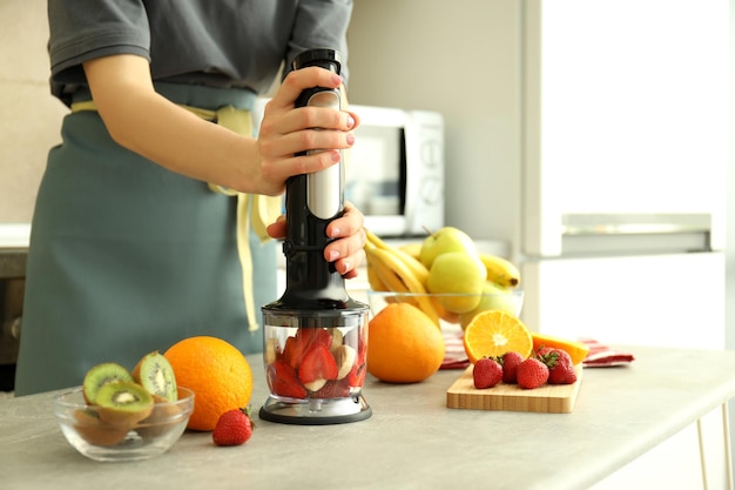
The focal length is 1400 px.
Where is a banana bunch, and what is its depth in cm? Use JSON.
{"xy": [417, 274], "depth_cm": 178.4}
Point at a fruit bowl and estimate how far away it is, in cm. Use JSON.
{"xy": [451, 304], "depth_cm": 174.1}
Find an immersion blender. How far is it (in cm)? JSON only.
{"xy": [316, 300], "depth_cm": 137.9}
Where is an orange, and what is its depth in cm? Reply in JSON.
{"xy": [210, 377], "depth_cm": 135.1}
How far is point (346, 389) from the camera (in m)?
1.391
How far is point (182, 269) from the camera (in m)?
1.920
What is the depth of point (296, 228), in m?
1.390
